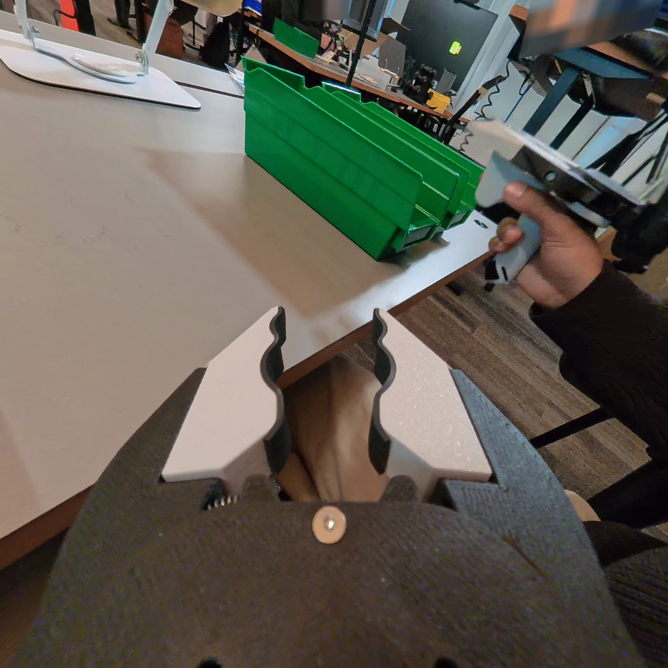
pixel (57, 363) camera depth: 0.146 m.
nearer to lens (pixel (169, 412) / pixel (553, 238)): Pixel (169, 412).
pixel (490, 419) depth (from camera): 0.075 m.
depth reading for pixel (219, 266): 0.238 m.
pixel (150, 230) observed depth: 0.237 m.
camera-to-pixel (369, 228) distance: 0.326 m.
